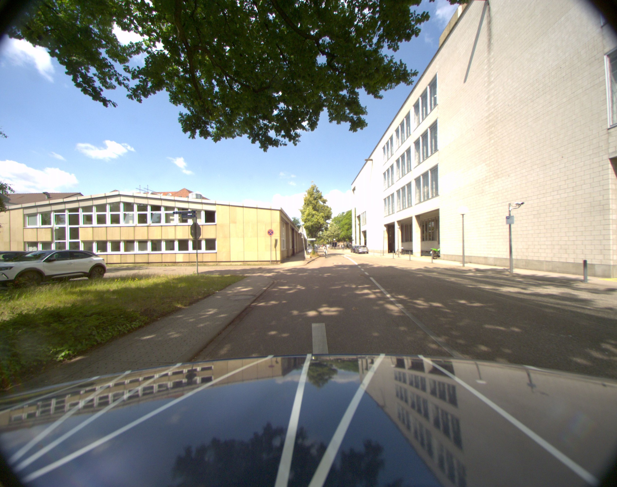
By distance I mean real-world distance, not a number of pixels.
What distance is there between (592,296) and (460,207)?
39.3 feet

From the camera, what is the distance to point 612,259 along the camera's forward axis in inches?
335

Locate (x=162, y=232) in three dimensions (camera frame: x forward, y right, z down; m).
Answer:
(19.23, -13.05, -1.18)

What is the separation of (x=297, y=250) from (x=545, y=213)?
3441 centimetres

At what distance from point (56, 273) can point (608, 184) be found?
2245 centimetres

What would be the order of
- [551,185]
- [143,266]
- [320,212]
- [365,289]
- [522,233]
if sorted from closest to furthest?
1. [365,289]
2. [551,185]
3. [522,233]
4. [143,266]
5. [320,212]

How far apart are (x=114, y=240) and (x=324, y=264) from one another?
1888cm

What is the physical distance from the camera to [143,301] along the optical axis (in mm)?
6060

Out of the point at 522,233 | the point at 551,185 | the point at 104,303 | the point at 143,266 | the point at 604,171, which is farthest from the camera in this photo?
the point at 143,266

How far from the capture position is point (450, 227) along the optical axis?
18.5 m

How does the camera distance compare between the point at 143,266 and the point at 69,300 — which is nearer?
the point at 69,300

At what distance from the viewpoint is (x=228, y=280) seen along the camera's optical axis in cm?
1064

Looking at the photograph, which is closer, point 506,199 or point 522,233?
point 522,233

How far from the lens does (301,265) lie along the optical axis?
60.3 ft

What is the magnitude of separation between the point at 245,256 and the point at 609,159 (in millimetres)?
20915

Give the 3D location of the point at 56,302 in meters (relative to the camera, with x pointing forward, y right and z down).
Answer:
(5.56, -6.50, 1.45)

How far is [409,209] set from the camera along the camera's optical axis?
26.4 m

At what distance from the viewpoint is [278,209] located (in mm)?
18973

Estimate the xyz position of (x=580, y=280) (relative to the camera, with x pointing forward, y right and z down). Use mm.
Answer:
(8942, 11179, 1447)

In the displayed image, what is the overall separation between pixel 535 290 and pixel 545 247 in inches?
219

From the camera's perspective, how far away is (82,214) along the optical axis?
63.8ft

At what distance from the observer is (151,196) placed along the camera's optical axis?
19.1m

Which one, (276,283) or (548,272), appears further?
(548,272)
